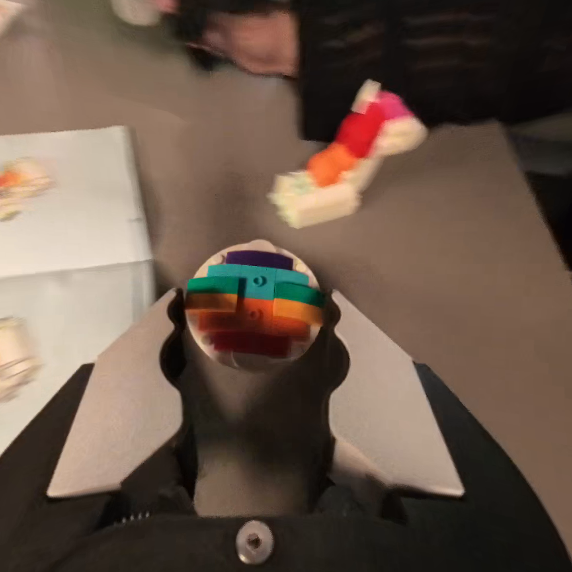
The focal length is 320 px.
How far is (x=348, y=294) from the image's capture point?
20.7cm

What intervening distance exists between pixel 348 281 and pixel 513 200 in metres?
0.17

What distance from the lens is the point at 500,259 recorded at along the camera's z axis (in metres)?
0.25

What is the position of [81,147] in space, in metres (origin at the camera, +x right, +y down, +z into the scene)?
(-0.145, -0.095, 0.227)

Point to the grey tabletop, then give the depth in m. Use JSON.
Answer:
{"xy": [435, 314], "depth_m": 0.211}

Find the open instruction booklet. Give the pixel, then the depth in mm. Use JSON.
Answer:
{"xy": [0, 231], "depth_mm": 173}

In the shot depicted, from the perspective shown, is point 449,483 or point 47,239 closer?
point 449,483

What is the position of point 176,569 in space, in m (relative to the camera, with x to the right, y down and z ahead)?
(-0.016, 0.042, 0.041)

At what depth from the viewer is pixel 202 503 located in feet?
0.43

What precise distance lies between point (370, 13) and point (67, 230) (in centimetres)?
26.6

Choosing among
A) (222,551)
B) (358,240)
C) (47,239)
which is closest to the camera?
(222,551)

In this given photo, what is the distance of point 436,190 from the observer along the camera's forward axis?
0.906ft

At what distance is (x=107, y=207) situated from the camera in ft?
0.65

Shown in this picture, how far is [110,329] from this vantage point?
0.16m

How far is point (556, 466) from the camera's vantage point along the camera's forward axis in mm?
173

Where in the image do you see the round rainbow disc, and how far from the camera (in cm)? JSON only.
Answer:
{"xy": [255, 310], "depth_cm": 13.9}

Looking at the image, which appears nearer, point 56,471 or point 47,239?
point 56,471

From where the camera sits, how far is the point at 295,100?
30.5 cm

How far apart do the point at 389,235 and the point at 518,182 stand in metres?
0.14

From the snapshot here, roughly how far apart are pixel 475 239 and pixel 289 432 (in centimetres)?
19.9
